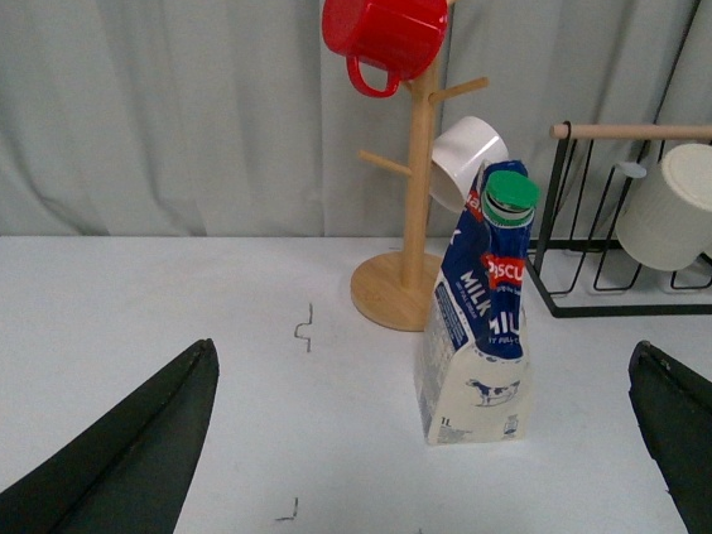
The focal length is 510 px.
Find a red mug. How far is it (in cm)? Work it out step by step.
Pixel: (384, 19)
Edge pixels: (323, 12), (437, 52)
Span in pixels = √((437 - 323)² + (52 - 12)²) = 121 px
Actual span ≈ 8.9 cm
Distance = focal length × actual span / span in pixels = 510 × 8.9 / 121 = 37.5 cm
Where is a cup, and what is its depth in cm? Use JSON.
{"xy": [698, 192], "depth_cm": 41.0}
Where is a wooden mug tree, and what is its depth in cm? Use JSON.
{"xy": [391, 284], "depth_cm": 52.6}
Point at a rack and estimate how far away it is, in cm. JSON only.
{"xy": [572, 269], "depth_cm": 57.6}
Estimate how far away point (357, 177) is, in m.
0.56
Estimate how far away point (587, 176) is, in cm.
54.8
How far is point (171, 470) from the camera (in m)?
0.08
